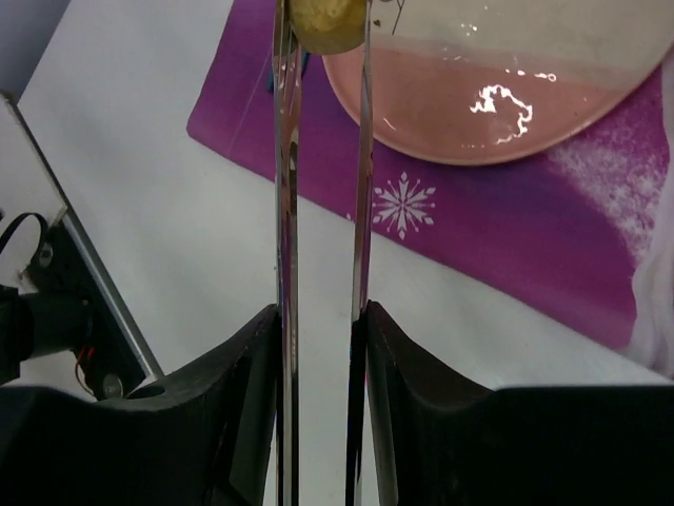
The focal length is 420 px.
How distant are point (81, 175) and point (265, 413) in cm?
42.5

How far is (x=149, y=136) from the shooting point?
0.378m

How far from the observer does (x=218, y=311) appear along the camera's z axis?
1.154ft

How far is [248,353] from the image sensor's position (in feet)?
0.313

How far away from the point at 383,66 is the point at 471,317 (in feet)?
0.553

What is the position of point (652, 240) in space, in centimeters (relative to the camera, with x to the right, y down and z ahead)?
(15.9, -0.8, 20.9)

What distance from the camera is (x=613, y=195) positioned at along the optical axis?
0.217 metres

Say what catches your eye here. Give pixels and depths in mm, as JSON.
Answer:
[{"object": "roll", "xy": [325, 23], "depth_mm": 168}]

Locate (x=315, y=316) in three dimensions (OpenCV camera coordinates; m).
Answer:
(-0.018, 0.045, 0.310)

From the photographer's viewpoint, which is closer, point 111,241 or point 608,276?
point 608,276

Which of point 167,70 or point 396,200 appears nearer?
point 396,200

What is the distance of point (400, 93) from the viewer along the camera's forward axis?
26.2 cm

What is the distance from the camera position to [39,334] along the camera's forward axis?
0.370 meters

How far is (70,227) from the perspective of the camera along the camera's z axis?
430 millimetres

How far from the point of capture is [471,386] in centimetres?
7.6

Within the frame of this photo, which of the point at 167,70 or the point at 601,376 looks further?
the point at 167,70

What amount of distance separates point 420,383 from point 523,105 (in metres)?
0.205

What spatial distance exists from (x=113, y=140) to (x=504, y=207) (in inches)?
14.35
